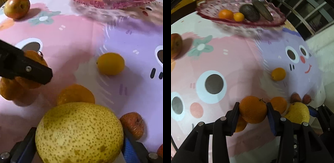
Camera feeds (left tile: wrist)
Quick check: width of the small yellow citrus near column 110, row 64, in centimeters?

3.7 centimeters

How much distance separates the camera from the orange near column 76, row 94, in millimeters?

Maybe 136 millimeters.

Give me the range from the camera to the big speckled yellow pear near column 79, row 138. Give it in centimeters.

Estimated at 8.6 centimeters.

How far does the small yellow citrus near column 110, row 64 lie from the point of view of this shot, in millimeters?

About 161 millimeters from the camera.

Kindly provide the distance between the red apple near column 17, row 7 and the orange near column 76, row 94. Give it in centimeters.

Around 27.3 centimeters.

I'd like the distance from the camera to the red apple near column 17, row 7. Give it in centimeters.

Roughly 23.7 centimeters from the viewpoint.

